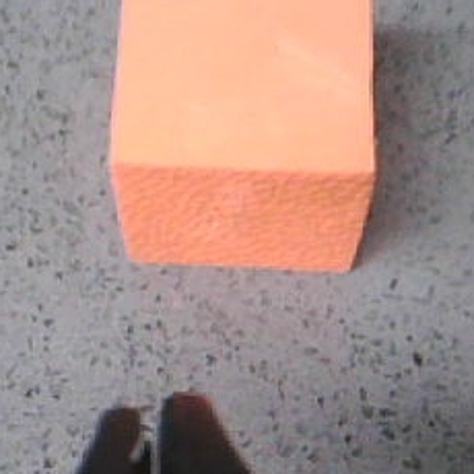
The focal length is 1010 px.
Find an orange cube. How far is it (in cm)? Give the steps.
Location: (242, 108)
Opposite edges: (114, 106), (371, 106)
Size in pixels = 371 - 114 = 257 px
True size ≈ 5.7 cm
Depth = focal length * true size / size in pixels = 1010 * 5.7 / 257 = 22.4 cm
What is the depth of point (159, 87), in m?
0.230
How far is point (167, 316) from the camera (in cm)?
26.9
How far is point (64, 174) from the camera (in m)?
0.289
